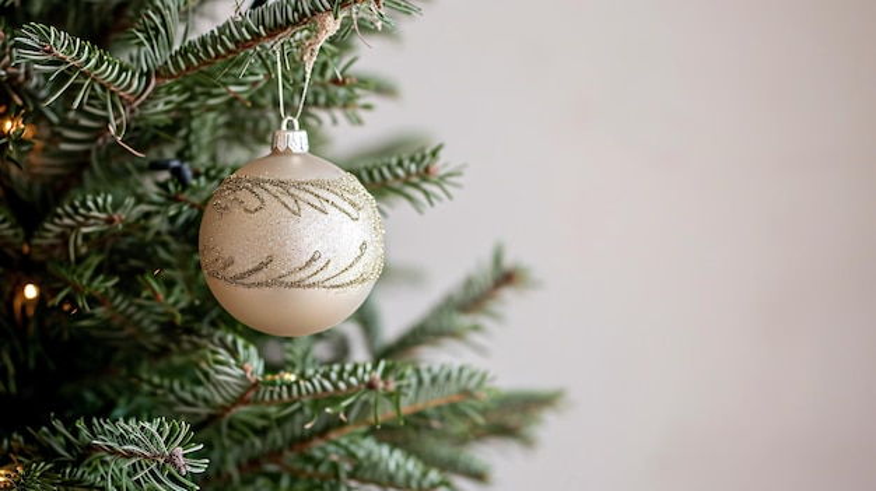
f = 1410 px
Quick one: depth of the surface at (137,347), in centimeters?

It's about 73.3 cm away.

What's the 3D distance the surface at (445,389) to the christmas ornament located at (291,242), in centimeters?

About 20.8 cm, straight-line.

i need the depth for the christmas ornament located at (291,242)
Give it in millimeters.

Maybe 602 mm.

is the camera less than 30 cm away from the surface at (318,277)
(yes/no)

no

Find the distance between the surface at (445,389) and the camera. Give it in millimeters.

The surface at (445,389) sits about 781 mm away.

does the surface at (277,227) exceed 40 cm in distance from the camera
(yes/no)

yes

